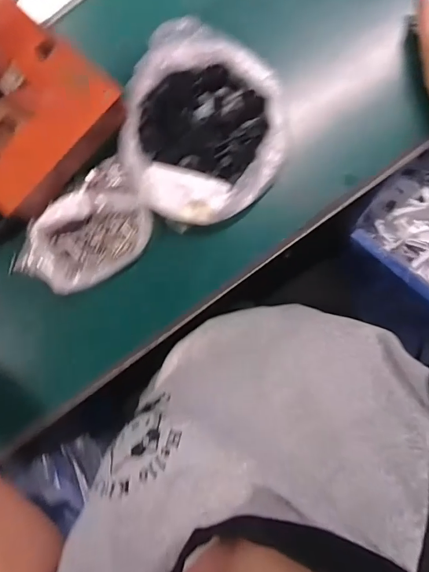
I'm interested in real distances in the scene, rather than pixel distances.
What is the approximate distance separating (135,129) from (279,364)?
0.270m

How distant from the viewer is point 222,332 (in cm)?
40.3

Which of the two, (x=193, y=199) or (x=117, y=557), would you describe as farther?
(x=193, y=199)

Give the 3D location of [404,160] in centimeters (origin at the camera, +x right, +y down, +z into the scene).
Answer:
(20.9, -13.9, 41.0)

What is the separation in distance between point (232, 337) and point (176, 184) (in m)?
0.162

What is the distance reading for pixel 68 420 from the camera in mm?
603

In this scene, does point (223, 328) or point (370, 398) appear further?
point (223, 328)

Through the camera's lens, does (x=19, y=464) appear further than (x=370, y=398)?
Yes

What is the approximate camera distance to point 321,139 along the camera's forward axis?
0.527 meters

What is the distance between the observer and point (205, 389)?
329mm

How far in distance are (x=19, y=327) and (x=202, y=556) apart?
326 millimetres

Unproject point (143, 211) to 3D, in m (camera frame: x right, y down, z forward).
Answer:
(-0.073, -0.078, 0.395)

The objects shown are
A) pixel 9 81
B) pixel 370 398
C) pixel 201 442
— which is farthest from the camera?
pixel 9 81

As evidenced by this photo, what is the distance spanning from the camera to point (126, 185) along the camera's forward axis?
398 millimetres

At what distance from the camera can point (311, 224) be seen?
0.414m

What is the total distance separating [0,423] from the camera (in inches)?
17.90

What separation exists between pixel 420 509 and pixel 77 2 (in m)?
0.540

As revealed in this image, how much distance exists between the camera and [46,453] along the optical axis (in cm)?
57.0

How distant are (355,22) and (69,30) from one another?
1.122ft

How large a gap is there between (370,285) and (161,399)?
0.387m

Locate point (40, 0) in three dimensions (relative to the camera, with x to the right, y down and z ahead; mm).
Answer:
(-185, -303, 398)

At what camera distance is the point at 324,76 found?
1.638 ft

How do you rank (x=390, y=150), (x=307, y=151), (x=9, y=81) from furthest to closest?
(x=307, y=151) > (x=390, y=150) > (x=9, y=81)
